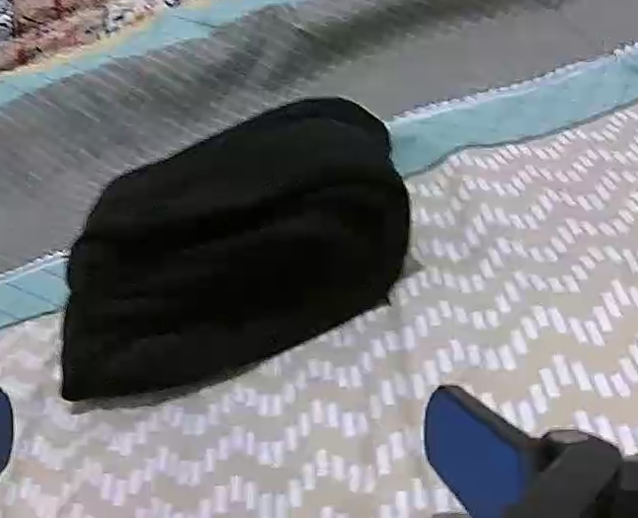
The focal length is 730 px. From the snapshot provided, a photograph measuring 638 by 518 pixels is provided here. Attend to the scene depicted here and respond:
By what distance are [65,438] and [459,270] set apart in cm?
24.1

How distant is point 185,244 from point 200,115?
1.089 ft

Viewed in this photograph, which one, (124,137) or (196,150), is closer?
(196,150)

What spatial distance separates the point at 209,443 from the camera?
1.186ft

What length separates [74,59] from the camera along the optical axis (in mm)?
759

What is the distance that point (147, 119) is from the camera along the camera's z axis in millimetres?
712

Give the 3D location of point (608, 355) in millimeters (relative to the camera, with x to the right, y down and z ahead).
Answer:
(129, 43, 308)

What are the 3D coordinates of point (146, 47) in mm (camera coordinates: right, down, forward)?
(-177, -221, 734)

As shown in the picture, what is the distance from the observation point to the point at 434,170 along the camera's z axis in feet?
1.627

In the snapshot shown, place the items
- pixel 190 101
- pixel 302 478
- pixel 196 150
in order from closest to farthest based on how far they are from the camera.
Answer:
pixel 302 478
pixel 196 150
pixel 190 101

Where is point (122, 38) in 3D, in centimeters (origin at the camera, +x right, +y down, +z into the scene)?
(-21.1, -24.1, 76.2)

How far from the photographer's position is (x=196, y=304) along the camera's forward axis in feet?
1.312

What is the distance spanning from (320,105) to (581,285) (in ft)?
0.731

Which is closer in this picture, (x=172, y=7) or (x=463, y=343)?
(x=463, y=343)

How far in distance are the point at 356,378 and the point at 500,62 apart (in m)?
0.359

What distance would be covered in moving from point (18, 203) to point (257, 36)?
0.295 m

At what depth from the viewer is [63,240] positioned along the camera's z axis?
2.087ft

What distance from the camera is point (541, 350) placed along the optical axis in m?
0.323

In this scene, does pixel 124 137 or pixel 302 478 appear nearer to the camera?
pixel 302 478

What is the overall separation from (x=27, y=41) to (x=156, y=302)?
727mm

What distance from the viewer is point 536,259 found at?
0.383m

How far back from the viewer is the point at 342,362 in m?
0.380

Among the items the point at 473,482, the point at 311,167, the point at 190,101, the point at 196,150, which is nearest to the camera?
the point at 473,482
